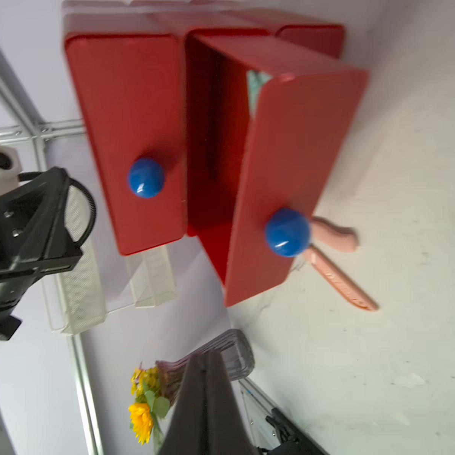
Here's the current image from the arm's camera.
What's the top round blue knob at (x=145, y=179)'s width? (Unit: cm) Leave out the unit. 3.0
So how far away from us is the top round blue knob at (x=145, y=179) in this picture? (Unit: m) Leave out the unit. 0.212
